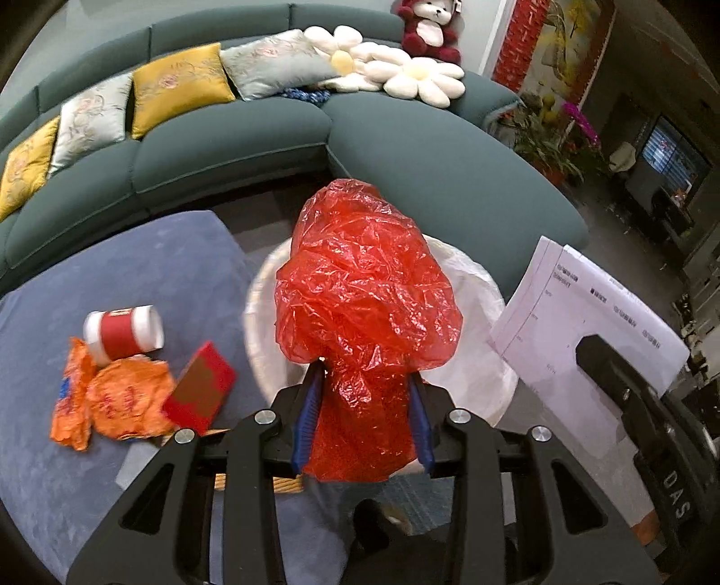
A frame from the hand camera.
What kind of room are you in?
A living room.
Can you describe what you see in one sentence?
My gripper is holding a crumpled red plastic bag over a white-lined bin, beside a cloth-covered surface with wrappers and other small items, with a large teal sofa behind.
is the curved teal sofa at pixel 404,148 behind the red box at pixel 200,389 depth-wise
Answer in JSON.
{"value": true}
Q: distance between the red box at pixel 200,389 and the surface at 536,148 in millimeters? Answer in JSON.
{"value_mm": 1834}
Checking: how far is the surface at 297,443 from my camera right now in millimeters? Answer in JSON.
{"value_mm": 69}
